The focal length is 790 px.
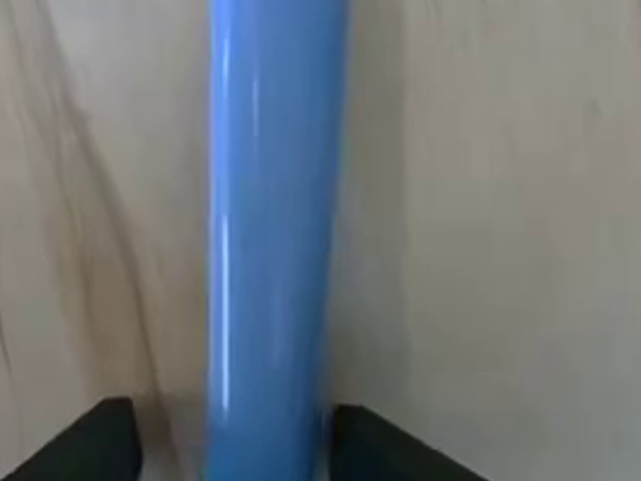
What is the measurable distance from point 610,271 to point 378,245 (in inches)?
1.50

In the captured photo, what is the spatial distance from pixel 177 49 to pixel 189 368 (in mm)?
47

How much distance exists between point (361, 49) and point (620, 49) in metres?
0.041

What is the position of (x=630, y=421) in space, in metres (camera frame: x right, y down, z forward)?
(0.049, 0.030, 0.135)

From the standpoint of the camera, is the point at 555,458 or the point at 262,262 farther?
the point at 555,458

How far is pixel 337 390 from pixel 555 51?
62mm

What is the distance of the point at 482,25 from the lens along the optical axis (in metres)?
0.130

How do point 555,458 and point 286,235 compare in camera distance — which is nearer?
point 286,235

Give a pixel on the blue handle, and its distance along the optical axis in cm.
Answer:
(267, 233), 10.1 cm

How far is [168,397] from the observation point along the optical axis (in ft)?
0.376

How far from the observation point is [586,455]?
0.133 meters

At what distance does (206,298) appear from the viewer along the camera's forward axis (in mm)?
116

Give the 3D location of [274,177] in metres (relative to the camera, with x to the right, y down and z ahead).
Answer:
(-0.006, -0.008, 0.101)

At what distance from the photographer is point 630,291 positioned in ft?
0.443

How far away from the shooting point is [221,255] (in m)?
0.102

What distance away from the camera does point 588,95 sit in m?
0.134

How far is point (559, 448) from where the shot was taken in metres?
0.132
